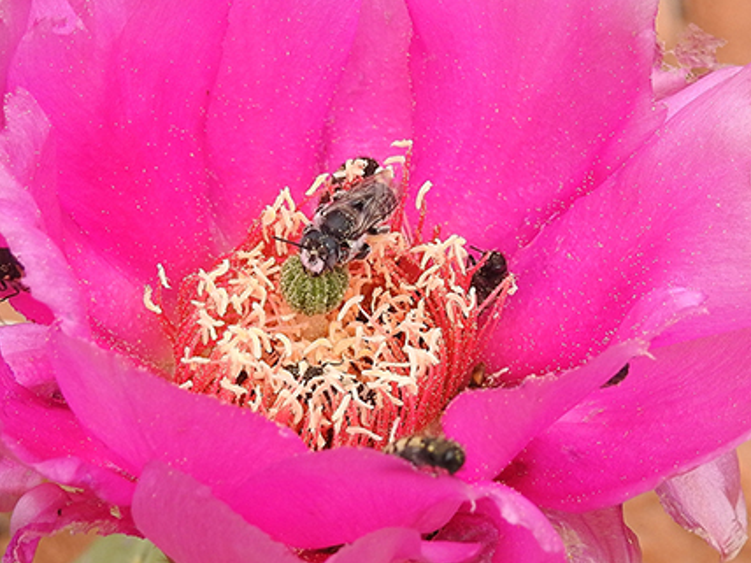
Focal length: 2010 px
In this photo, of the flower center and the magenta petal seen at 267,446, the more distant one is the flower center.
In this photo, of point 116,7 and point 413,214, the more distant one is point 413,214.
In this photo, of point 376,285 and point 497,413, the more distant one is point 376,285.
The vector from the flower center seen at 339,344 to point 376,285 has a length of 11 mm.
Seen from the camera, the green stigma lies at a depth of 199 mm.
